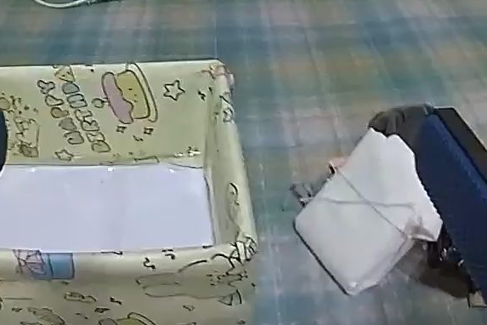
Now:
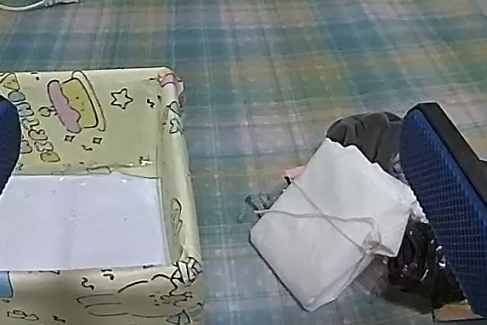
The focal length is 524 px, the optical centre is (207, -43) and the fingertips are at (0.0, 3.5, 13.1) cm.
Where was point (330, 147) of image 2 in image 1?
[373, 137]
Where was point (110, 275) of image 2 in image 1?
[171, 254]
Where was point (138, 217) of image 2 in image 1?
[187, 205]
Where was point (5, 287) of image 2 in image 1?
[67, 269]
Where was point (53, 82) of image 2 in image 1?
[108, 74]
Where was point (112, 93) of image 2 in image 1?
[165, 84]
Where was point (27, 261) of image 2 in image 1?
[88, 244]
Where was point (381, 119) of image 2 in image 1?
[420, 111]
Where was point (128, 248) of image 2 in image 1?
[180, 234]
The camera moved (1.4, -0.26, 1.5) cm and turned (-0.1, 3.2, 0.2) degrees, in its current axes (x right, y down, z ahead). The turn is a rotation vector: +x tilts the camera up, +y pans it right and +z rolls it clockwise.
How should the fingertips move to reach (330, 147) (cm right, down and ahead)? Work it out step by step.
Same point in image 1: (373, 137)
Lens distortion: too large to triangulate
Estimated depth ~ 29.3 cm
Right of the camera ~ 7.3 cm
Down from the camera ~ 11.4 cm
From the fingertips = (right, down, depth) - fingertips = (7.3, 11.4, 29.3) - (0.0, 3.5, 13.1) = (7.3, 7.9, 16.2) cm
Between the fingers? no
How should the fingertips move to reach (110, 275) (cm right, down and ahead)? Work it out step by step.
Same point in image 1: (171, 254)
Lens distortion: too large to triangulate
Estimated depth ~ 18.7 cm
Right of the camera ~ -4.1 cm
Down from the camera ~ 13.3 cm
From the fingertips = (right, down, depth) - fingertips = (-4.1, 13.3, 18.7) - (0.0, 3.5, 13.1) = (-4.1, 9.8, 5.6) cm
Between the fingers? no
